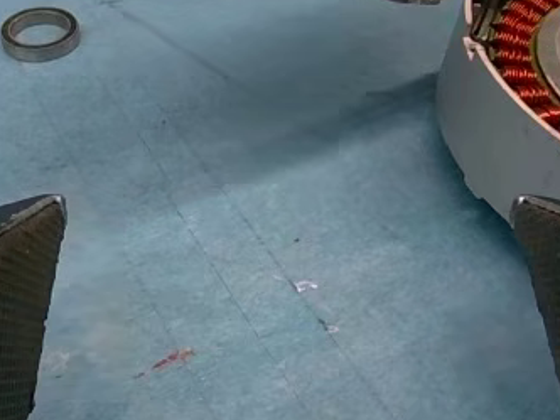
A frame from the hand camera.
Prompt: how far between the spot at (407, 70) and the motor housing at (537, 132)
Response: about 6.3 cm

Prompt: how far between the spot at (530, 118) and the spot at (270, 213)
Response: about 5.3 cm

Prompt: how far between the spot at (503, 140) and the spot at (554, 96)
Response: about 1.4 cm

Prompt: how far between the spot at (247, 120) and the spot at (103, 397)
Response: about 7.4 cm

